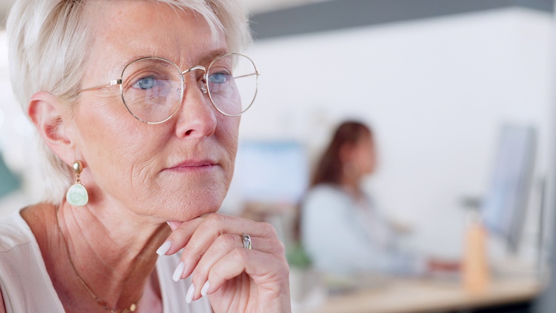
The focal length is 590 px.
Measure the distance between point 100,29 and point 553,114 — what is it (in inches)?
138

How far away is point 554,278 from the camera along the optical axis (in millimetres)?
2183

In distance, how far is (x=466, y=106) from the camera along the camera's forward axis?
15.5 feet

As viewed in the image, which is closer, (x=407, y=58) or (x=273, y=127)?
(x=407, y=58)

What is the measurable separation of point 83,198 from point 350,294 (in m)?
2.10

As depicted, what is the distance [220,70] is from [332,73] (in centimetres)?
465

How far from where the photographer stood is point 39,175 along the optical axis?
123 cm

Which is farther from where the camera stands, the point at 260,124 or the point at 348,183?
the point at 260,124

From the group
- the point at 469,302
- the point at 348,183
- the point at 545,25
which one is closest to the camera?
the point at 469,302

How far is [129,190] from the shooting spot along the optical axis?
1004 mm

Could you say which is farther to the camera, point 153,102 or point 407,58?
point 407,58

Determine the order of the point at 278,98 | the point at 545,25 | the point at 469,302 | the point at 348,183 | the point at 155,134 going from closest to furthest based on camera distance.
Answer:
the point at 155,134
the point at 469,302
the point at 348,183
the point at 545,25
the point at 278,98

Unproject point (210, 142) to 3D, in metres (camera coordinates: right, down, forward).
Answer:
(-0.12, -0.02, 1.03)

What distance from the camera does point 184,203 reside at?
1005 mm

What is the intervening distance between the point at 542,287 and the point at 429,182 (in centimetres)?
279

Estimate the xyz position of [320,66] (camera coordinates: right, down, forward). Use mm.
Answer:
(407, -868, 5700)

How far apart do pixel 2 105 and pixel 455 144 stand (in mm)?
5079

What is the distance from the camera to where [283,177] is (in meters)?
4.54

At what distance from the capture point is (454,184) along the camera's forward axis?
16.2 ft

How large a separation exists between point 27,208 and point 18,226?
0.11 metres

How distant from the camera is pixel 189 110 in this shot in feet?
3.28

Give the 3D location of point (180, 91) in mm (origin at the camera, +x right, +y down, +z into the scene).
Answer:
(-165, -110, 999)

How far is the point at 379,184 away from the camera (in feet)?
17.8
